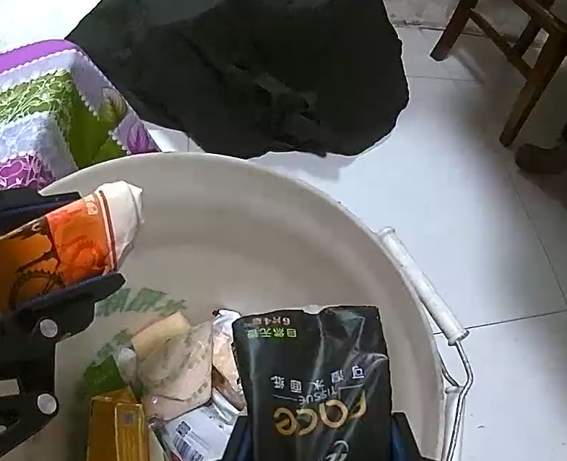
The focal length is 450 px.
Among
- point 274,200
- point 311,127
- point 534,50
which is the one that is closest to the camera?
point 274,200

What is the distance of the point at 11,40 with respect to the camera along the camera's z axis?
1.427 m

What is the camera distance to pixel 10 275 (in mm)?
139

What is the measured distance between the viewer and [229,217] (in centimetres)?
24.8

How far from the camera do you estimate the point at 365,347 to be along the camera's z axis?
0.115 meters

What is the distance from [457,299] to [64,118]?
29.57 inches

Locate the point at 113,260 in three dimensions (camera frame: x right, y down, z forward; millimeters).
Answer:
(-69, 10, 170)

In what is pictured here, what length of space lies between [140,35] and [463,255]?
88.4cm

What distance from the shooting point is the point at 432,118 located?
112.6 cm

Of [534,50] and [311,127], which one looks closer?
[311,127]

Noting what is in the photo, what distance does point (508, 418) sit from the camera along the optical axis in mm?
682

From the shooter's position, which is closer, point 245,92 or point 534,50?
point 245,92

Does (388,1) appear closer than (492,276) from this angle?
No

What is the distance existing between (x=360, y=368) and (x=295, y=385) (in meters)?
0.018

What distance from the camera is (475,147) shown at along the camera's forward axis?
1.077 metres

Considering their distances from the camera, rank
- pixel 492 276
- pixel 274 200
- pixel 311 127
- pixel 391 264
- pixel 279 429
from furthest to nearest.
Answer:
pixel 311 127 > pixel 492 276 > pixel 274 200 > pixel 391 264 > pixel 279 429

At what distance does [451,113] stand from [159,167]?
1.108 metres

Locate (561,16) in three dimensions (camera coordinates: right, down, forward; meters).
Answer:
(0.629, -0.556, 0.817)

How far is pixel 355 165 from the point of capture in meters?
1.008

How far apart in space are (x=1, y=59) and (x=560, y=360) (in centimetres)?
104.6

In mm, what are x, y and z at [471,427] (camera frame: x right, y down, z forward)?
(333, 340, 674)

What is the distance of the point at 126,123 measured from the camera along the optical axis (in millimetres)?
470

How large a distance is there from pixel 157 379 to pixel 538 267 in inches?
34.53
